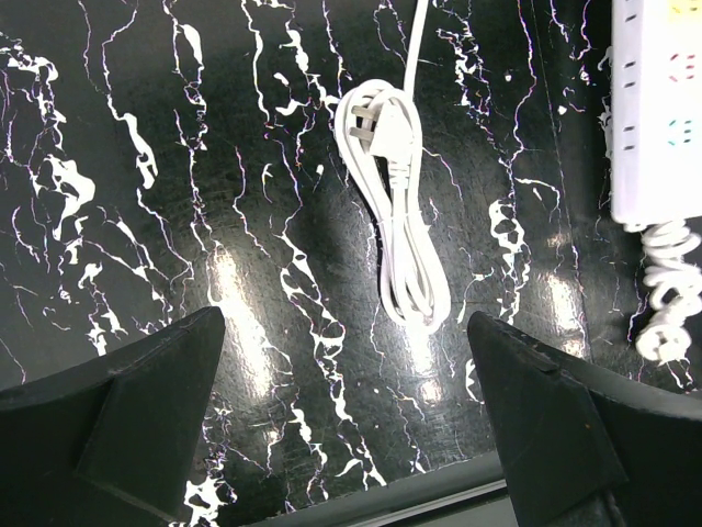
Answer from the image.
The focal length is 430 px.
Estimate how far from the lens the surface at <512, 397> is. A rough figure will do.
Looks like 0.11 m.

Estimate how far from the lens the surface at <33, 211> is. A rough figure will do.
Looks like 0.30 m.

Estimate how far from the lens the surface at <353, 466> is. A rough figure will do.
Looks like 0.35 m.

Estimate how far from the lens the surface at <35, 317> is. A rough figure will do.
Looks like 0.31 m.

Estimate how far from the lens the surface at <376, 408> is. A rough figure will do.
Looks like 0.34 m.

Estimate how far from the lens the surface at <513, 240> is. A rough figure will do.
Looks like 0.33 m.

